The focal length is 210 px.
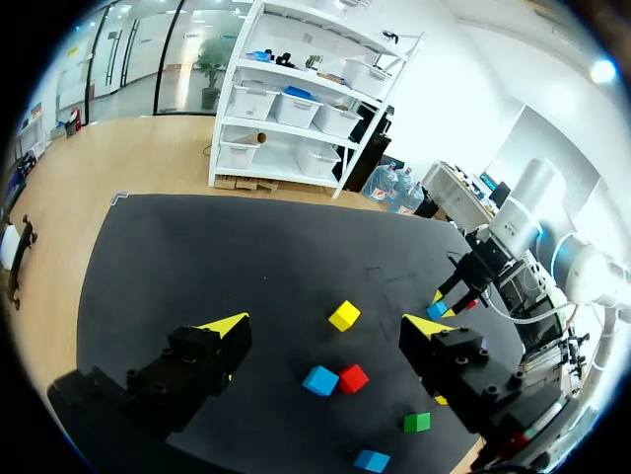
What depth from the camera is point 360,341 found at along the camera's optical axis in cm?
29.6

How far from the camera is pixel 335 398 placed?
0.724 feet

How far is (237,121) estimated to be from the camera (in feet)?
3.659

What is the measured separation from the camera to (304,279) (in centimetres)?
33.4

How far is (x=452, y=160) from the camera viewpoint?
2401 millimetres

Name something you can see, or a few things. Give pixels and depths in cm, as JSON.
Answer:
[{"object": "yellow cube", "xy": [344, 314], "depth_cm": 28.6}]

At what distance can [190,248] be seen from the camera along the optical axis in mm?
280

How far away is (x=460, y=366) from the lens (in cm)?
5.1

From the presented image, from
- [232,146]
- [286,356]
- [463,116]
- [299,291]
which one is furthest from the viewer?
[463,116]

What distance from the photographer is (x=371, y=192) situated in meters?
2.166

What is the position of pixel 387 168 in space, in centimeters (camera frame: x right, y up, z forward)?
(66.1, 76.3, 201.1)

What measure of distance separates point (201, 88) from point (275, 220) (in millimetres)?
3027

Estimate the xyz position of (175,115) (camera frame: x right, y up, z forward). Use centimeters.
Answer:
(-216.8, 183.8, 201.4)

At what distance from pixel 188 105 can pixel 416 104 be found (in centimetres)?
298.9

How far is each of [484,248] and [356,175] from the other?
1839 mm

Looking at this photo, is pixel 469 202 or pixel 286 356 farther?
pixel 469 202

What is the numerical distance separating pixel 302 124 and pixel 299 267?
1311 mm

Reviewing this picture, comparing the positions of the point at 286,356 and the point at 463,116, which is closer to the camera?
the point at 286,356
